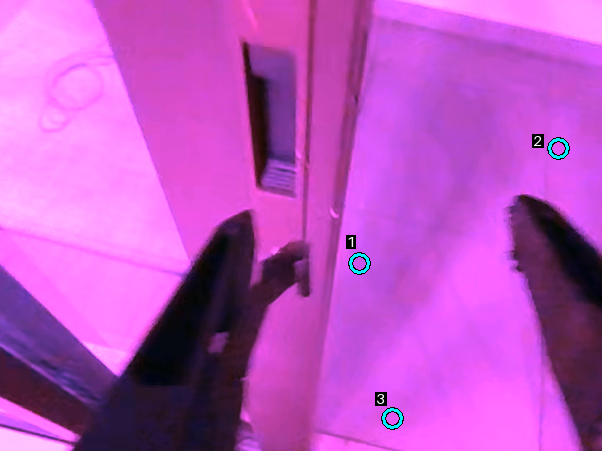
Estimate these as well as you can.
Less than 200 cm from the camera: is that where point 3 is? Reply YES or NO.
YES
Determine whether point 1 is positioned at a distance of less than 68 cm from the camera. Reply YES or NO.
NO
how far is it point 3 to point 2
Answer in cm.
Approx. 85.6 cm
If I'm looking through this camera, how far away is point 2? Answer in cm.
Approx. 137.3 cm
